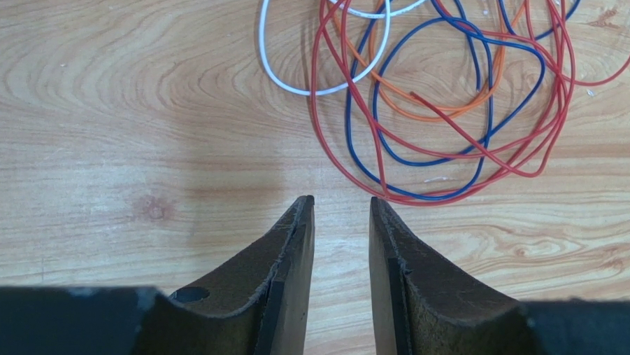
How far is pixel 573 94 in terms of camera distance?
0.244 metres

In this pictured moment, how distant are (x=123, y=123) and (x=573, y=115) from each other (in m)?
0.231

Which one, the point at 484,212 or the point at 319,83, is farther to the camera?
the point at 484,212

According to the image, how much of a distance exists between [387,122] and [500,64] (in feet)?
0.230

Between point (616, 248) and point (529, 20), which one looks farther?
point (616, 248)

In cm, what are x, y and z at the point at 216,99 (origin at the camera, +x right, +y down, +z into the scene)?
(-4.1, -3.3, 19.2)

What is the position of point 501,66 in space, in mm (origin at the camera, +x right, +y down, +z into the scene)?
(97, -57, 227)

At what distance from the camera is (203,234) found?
195 mm

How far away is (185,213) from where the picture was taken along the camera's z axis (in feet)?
0.631

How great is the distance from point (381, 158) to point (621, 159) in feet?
0.542

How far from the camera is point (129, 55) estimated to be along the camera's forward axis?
0.182m

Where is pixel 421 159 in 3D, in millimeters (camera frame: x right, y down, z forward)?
(53, -9, 221)

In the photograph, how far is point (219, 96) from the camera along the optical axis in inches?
7.57

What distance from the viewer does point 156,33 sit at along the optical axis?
0.184 meters

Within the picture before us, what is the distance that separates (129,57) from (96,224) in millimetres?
67

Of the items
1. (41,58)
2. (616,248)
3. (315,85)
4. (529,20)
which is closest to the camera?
(41,58)

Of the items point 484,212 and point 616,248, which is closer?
point 484,212

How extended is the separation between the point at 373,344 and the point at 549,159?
13.8 centimetres

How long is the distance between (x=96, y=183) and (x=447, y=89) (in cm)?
16.3

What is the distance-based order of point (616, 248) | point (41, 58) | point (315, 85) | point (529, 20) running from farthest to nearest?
point (616, 248) → point (529, 20) → point (315, 85) → point (41, 58)

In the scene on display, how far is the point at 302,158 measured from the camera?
0.204m

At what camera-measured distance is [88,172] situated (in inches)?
7.13

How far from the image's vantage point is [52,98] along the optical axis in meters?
0.176
